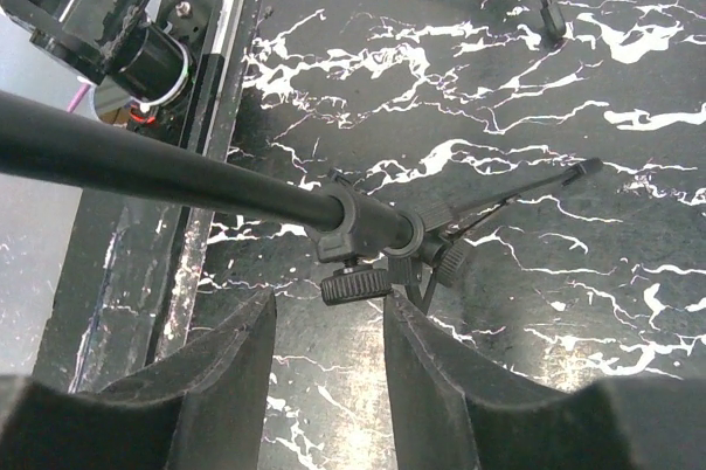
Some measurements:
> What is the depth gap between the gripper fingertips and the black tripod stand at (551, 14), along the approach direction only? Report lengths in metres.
0.220 m
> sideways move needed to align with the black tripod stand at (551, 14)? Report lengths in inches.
5.6 in right
